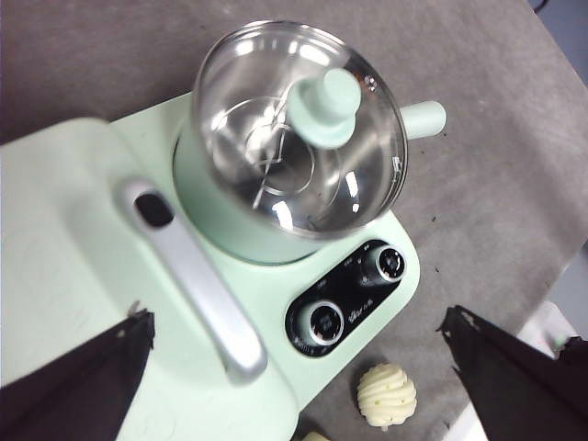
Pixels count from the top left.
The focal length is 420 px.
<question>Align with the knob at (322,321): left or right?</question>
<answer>Should be right.</answer>
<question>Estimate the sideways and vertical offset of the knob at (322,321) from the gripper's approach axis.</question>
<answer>The gripper should go 1.5cm to the right and 11.3cm down.</answer>
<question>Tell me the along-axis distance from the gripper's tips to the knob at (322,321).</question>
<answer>Still 16.7cm.</answer>
